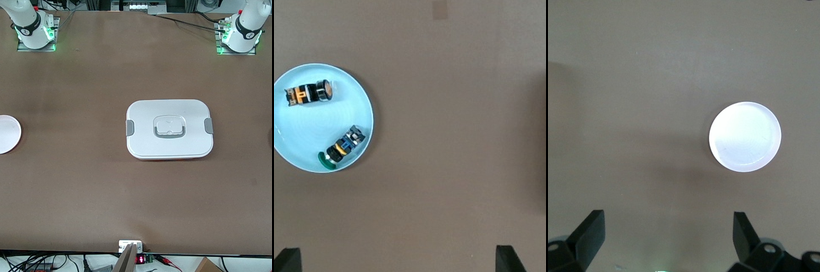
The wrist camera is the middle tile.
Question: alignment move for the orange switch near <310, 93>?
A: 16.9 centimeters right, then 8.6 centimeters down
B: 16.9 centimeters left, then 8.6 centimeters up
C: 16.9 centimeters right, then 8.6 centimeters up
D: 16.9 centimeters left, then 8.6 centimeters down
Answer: B: 16.9 centimeters left, then 8.6 centimeters up

